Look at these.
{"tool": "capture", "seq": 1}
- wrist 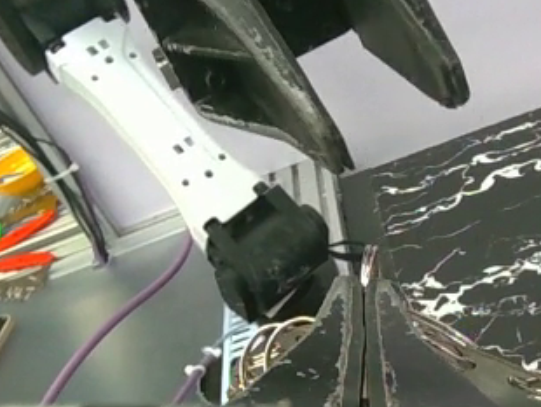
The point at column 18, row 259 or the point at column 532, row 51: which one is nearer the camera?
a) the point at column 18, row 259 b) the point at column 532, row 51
b)
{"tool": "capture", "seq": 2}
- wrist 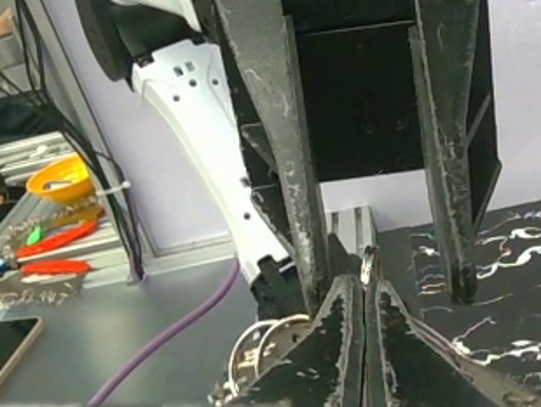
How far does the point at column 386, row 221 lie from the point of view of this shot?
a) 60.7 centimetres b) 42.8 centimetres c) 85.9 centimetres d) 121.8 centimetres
c)
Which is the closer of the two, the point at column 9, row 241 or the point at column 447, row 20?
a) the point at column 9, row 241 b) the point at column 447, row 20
b)
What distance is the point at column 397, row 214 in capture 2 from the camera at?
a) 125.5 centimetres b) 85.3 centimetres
b)
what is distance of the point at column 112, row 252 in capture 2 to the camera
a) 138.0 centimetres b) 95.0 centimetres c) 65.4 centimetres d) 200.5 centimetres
b)
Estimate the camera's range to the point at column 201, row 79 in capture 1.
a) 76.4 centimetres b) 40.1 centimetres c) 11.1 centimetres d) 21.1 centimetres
d)
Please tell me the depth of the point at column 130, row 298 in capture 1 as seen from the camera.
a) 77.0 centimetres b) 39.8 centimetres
a)
